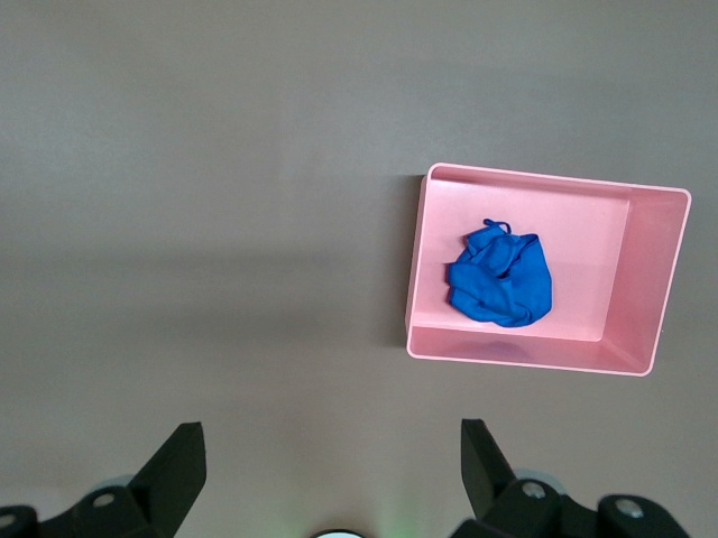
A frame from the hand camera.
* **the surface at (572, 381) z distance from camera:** 667 mm
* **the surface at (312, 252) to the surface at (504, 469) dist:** 525 mm
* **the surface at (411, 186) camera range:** 609 mm
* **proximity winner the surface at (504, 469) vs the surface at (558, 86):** The surface at (504, 469)
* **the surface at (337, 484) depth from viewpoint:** 694 mm
